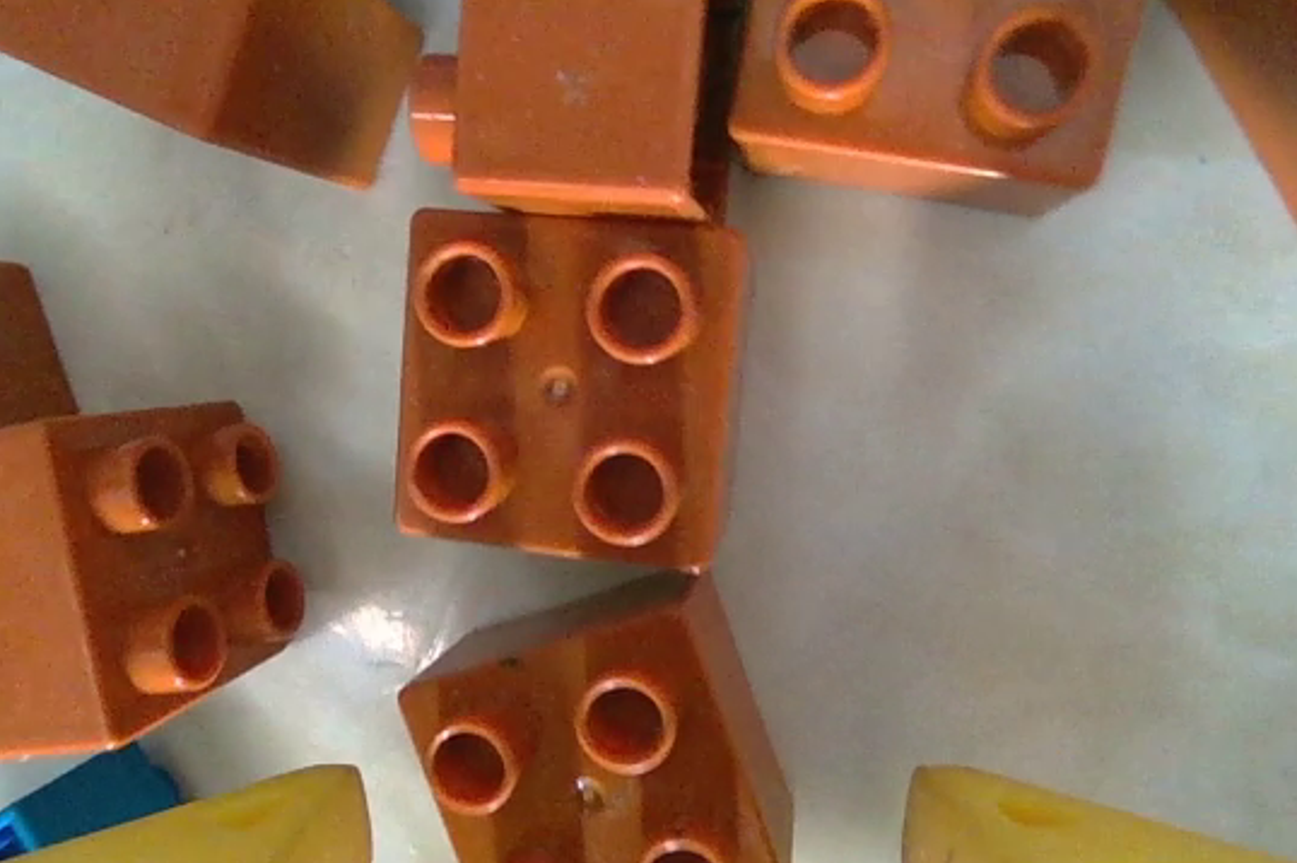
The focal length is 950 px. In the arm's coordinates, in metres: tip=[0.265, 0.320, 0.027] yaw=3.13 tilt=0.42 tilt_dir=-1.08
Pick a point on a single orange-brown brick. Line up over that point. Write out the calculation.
Single orange-brown brick: at (596, 772)
Spot straight below the gripper: (638, 814)
Offset right in the picture ≈ -0.003 m
Offset up in the picture ≈ 0.004 m
Picture right, in the arm's axes = (cos(yaw), sin(yaw)) = (cos(3.13), sin(3.13)) = (-1.000, 0.012)
Picture up, in the arm's axes = (-sin(yaw), cos(yaw)) = (-0.012, -1.000)
Move = offset right · picture right + offset up · picture up = -0.003 · (-1.000, 0.012) + 0.004 · (-0.012, -1.000) = (0.003, -0.004) m
New position = tip + move = (0.265, 0.320) + (0.003, -0.004) = (0.268, 0.316) m
Distance to move = √(0.003² + (-0.004)²) = 0.005 m
Lined up already (within 0.02 m)? 0.005 < 0.02, so yes
